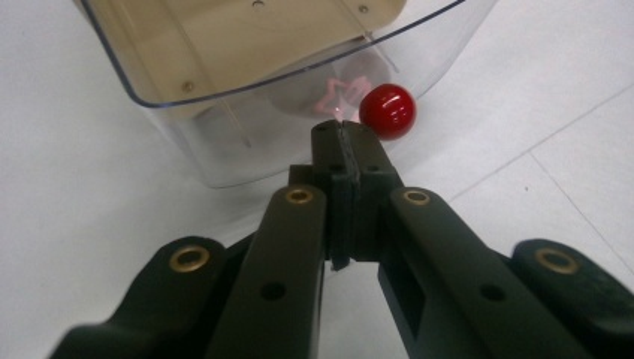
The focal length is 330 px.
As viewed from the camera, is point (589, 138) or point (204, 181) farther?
point (589, 138)

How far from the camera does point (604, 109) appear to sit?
175 millimetres

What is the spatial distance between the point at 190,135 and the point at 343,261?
3.81 inches

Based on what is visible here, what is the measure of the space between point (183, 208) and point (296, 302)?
10.4 cm

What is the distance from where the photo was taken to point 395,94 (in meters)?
0.116

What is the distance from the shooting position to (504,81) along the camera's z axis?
0.177 m

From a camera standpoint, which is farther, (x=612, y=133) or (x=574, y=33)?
(x=574, y=33)

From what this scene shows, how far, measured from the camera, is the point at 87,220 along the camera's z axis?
13.5 cm

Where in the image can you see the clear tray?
(247, 112)

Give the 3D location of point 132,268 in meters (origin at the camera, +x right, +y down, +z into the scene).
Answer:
(-0.075, 0.036, 0.131)

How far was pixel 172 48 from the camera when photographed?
14.4cm

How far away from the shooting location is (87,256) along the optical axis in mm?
130

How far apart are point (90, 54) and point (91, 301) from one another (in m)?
0.119

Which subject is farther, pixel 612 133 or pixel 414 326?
pixel 612 133

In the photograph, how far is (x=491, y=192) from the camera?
6.05 inches

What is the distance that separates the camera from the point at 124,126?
0.151 metres

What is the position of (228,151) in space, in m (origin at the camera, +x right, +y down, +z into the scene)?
(-0.041, -0.013, 0.149)

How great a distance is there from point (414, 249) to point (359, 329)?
7.8 cm
